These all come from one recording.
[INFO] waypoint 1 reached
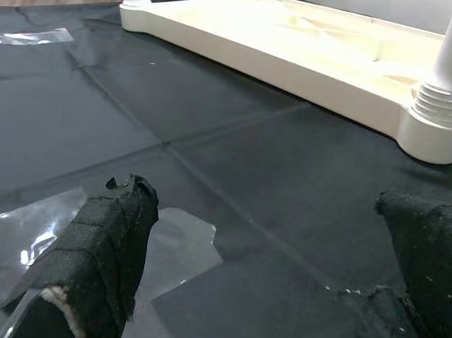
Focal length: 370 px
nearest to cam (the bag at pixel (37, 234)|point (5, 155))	the bag at pixel (37, 234)
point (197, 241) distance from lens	0.187 meters
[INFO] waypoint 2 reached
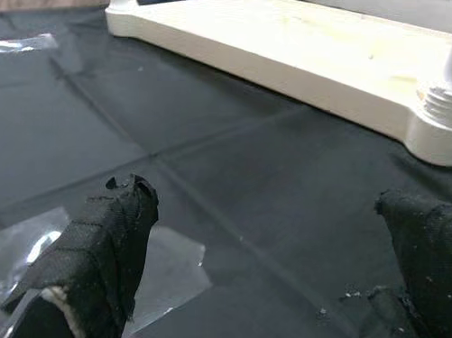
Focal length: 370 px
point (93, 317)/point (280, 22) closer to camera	point (93, 317)
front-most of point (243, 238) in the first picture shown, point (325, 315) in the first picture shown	point (325, 315) in the first picture shown
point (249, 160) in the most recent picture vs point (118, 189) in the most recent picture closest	point (118, 189) in the most recent picture
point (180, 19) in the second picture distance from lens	0.474 meters
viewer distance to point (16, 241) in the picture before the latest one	0.182 meters
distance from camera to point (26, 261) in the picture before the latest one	0.172 meters
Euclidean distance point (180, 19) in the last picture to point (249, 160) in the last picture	0.300 meters
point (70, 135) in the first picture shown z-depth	0.261 meters
